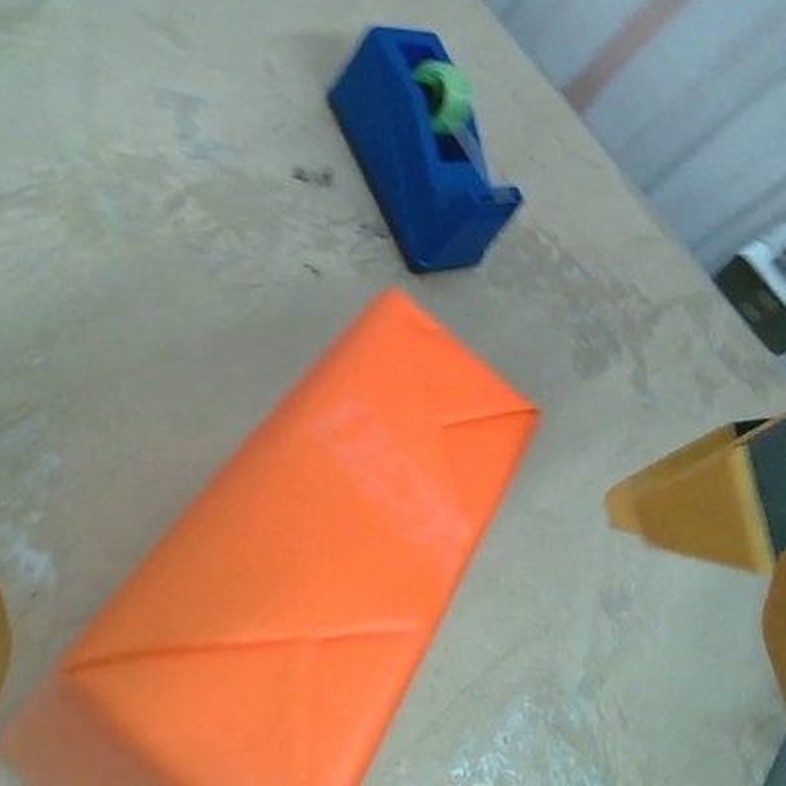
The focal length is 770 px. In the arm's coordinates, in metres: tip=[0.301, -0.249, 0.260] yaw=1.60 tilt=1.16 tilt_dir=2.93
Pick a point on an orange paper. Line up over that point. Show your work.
Orange paper: at (255, 654)
Spot straight below the gripper: (170, 706)
Error right in the picture ≈ 0.017 m
Error up in the picture ≈ 0.012 m
Picture right, in the arm's axes = (cos(yaw), sin(yaw)) = (cos(1.60), sin(1.60)) = (-0.029, 1.000)
Picture up, in the arm's axes = (-sin(yaw), cos(yaw)) = (-1.000, -0.029)
Move = error right · picture right + error up · picture up = 0.017 · (-0.029, 1.000) + 0.012 · (-1.000, -0.029) = (-0.012, 0.017) m
Goal = tip + move = (0.301, -0.249) + (-0.012, 0.017) = (0.289, -0.232) m
Length of the move = √((-0.012)² + 0.017²) = 0.021 m
Lined up to begin with (within 0.02 m)? 0.021 ≥ 0.02, so no
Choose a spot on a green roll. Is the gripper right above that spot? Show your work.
Green roll: at (446, 81)
Spot straight below the gripper: (170, 706)
Error right in the picture ≈ 0.132 m
Error up in the picture ≈ 0.370 m
Picture right, in the arm's axes = (cos(yaw), sin(yaw)) = (cos(1.60), sin(1.60)) = (-0.029, 1.000)
Picture up, in the arm's axes = (-sin(yaw), cos(yaw)) = (-1.000, -0.029)
Move = error right · picture right + error up · picture up = 0.132 · (-0.029, 1.000) + 0.370 · (-1.000, -0.029) = (-0.374, 0.121) m
Goal = tip + move = (0.301, -0.249) + (-0.374, 0.121) = (-0.073, -0.128) m
Length of the move = √((-0.374)² + 0.121²) = 0.393 m
Lined up (within 0.02 m)? 0.393 ≥ 0.02, so no
